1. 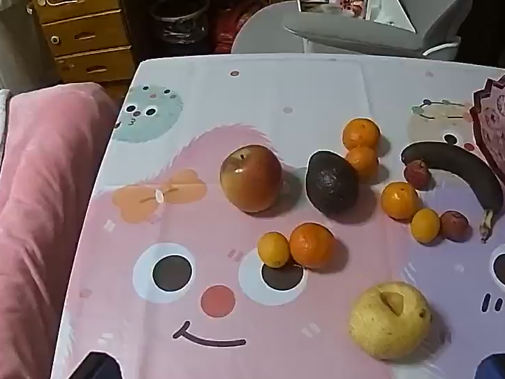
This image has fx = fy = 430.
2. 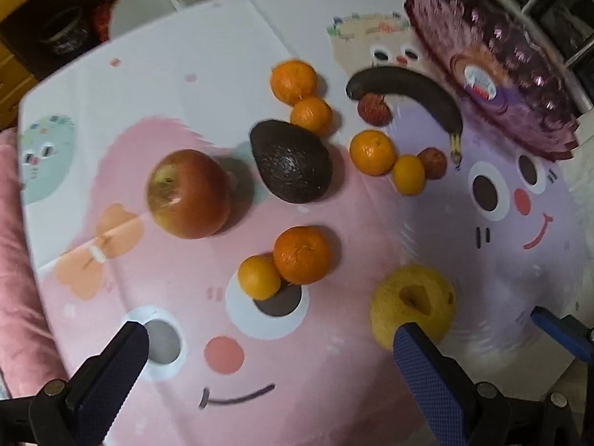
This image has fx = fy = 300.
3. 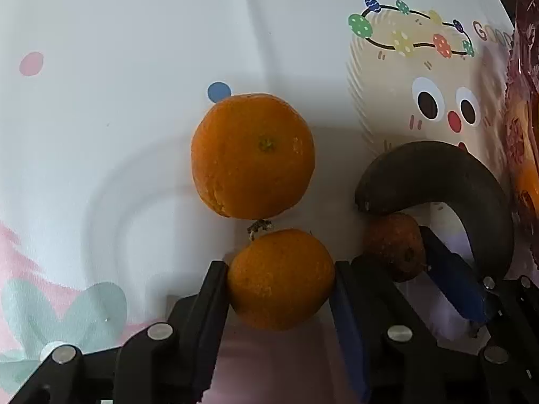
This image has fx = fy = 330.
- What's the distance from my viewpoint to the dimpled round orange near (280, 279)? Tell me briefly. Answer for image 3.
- Around 9.8 centimetres.
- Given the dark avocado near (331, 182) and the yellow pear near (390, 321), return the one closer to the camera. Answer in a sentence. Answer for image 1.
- The yellow pear is in front.
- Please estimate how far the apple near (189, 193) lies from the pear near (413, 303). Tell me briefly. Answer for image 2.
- Around 17.7 centimetres, point to point.
